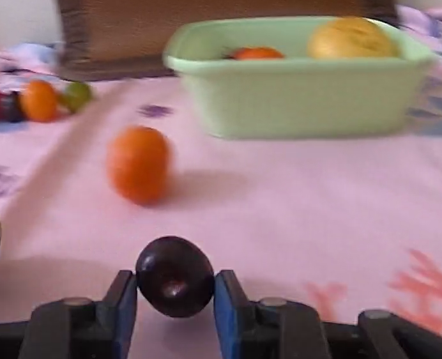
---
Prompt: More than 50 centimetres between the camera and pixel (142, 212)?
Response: No

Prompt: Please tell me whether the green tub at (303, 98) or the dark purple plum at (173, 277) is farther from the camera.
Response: The green tub

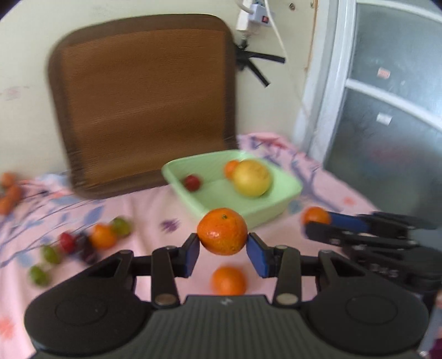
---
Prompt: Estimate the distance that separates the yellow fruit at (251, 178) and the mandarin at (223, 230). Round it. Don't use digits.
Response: Nineteen centimetres

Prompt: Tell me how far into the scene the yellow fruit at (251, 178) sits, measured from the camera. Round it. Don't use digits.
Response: Thirty-two centimetres

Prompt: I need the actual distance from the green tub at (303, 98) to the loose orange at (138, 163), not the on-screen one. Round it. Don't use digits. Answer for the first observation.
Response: Eleven centimetres

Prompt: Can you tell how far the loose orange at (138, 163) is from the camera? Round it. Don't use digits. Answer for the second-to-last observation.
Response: Twenty-three centimetres

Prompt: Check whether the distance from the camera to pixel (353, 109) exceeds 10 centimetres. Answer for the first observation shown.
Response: Yes

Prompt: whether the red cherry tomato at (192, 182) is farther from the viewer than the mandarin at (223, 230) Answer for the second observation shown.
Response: Yes

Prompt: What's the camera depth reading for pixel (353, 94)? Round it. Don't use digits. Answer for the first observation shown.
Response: Twenty-seven centimetres

